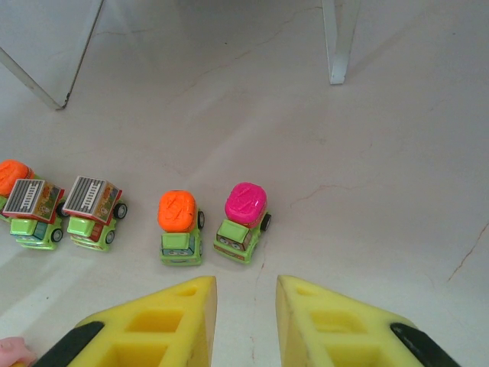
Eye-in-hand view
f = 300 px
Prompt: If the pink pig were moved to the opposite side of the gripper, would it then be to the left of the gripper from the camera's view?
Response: no

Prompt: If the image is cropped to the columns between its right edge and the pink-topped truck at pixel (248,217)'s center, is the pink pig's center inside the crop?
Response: no

